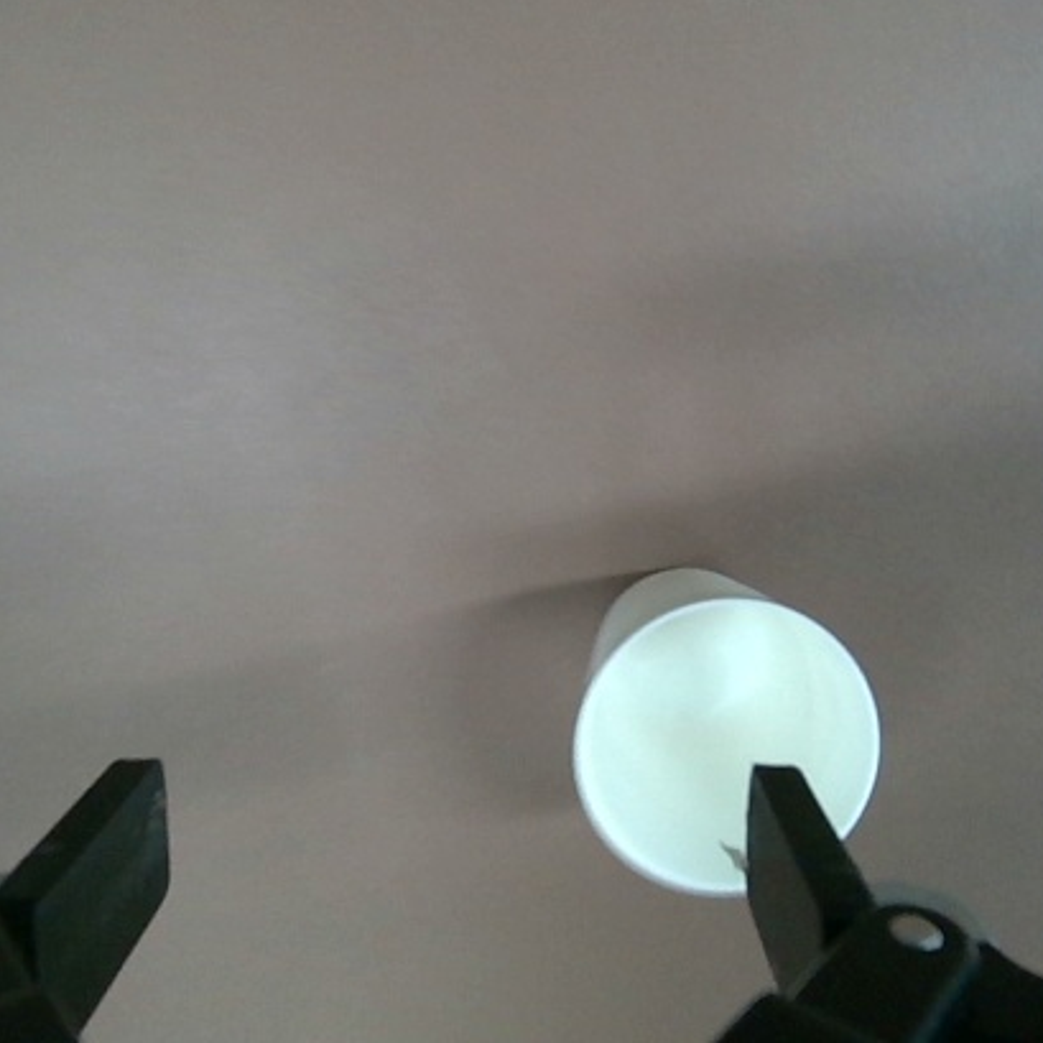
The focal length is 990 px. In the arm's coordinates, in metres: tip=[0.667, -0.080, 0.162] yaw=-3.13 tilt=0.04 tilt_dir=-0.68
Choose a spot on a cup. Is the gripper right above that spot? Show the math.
Cup: at (728, 745)
Where the gripper would land: (502, 597)
Gap right in the picture ≈ 0.073 m
Gap up in the picture ≈ -0.047 m
Picture right, in the arm's axes = (cos(yaw), sin(yaw)) = (cos(-3.13), sin(-3.13)) = (-1.000, -0.012)
Picture up, in the arm's axes = (-sin(yaw), cos(yaw)) = (0.012, -1.000)
Move = gap right · picture right + gap up · picture up = 0.073 · (-1.000, -0.012) + (-0.047) · (0.012, -1.000) = (-0.074, 0.046) m
Target = tip + move = (0.667, -0.080) + (-0.074, 0.046) = (0.593, -0.034) m
Distance to move = √((-0.074)² + 0.046²) = 0.087 m
Lined up (within 0.02 m)? 0.087 ≥ 0.02, so no
